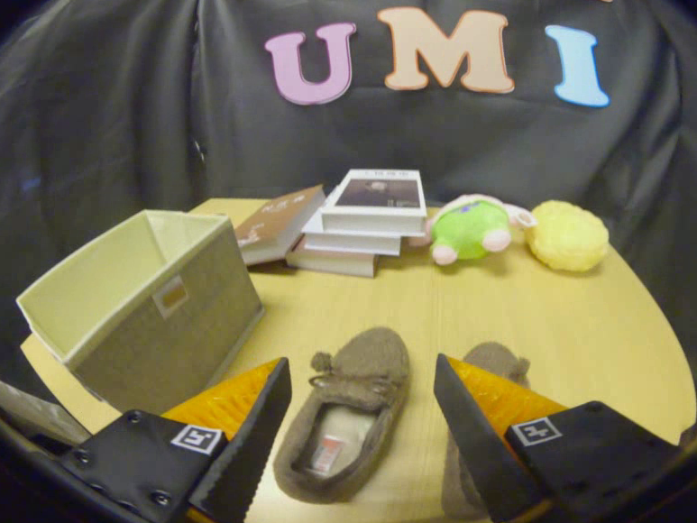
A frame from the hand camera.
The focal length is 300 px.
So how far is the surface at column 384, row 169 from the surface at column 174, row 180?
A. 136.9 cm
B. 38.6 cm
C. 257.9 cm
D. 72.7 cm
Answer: D
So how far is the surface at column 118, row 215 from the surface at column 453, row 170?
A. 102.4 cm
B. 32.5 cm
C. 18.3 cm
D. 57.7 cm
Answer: A
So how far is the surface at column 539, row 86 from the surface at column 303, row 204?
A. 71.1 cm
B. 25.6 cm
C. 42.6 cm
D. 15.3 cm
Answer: A
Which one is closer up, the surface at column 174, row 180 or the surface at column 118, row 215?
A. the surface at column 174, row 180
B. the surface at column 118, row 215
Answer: B
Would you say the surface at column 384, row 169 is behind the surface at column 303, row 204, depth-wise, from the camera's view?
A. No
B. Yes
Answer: B
